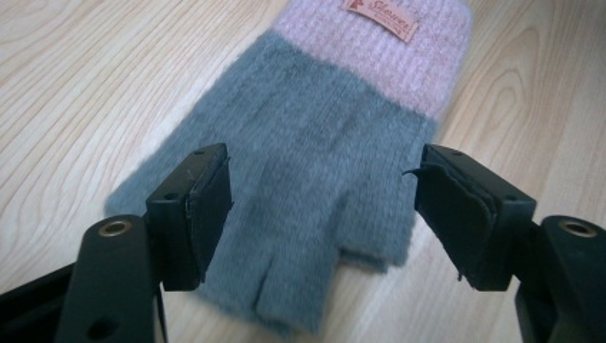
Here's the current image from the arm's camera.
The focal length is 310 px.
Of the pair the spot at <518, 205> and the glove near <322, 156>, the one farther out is the glove near <322, 156>.
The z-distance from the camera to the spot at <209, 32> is 16.8 cm.
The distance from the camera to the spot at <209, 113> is 15.0 cm.
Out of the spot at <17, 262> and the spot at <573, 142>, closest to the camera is the spot at <17, 262>.
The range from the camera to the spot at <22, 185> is 13.4 cm.
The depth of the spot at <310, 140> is 14.6 cm.
